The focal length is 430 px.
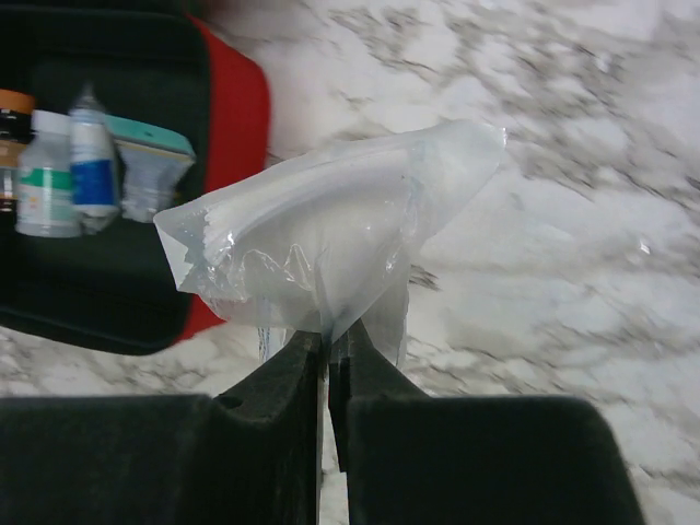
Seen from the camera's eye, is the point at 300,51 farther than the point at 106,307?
No

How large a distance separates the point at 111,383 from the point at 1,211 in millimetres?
177

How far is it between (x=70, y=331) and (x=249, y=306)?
0.254 meters

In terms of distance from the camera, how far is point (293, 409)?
0.068m

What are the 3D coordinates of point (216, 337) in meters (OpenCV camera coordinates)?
(-0.118, 0.063, 0.373)

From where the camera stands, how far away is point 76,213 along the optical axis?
0.349 metres

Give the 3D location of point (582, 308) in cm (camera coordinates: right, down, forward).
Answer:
(16.0, 3.1, 29.8)

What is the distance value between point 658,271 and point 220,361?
1.119 ft

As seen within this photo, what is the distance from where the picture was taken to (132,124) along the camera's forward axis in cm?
32.5

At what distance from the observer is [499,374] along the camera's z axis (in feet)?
1.039

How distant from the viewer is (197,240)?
124mm

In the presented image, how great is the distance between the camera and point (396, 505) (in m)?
0.029

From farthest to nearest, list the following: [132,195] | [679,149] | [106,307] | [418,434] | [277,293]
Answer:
[106,307]
[132,195]
[679,149]
[277,293]
[418,434]

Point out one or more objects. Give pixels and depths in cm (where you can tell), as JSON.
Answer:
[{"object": "kit", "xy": [234, 119], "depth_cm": 28.5}, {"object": "clear plastic packet", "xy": [328, 230]}]

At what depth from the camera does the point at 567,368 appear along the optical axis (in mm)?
305

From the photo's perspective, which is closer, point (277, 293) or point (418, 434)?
point (418, 434)

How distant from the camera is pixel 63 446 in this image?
1.25 inches

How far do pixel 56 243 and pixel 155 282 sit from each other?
11.1 cm
